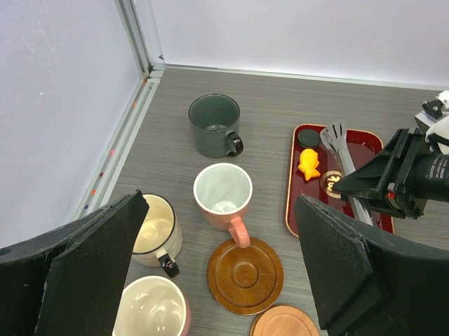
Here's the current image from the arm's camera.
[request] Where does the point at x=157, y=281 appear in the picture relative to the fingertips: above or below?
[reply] Below.
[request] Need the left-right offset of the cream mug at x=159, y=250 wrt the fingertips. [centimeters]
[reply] 8.1 centimeters to the left.
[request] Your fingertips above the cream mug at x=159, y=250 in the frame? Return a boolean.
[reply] True.
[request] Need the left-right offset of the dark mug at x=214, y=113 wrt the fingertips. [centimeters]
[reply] 1.5 centimeters to the left.
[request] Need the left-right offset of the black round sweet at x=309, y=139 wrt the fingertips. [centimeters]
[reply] 16.9 centimeters to the right.
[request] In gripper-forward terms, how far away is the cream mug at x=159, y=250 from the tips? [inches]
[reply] Approx. 2.6 inches.
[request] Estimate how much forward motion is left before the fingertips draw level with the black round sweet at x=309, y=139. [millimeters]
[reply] Approx. 301 millimeters.
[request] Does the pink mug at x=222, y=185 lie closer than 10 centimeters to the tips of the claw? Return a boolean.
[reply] False
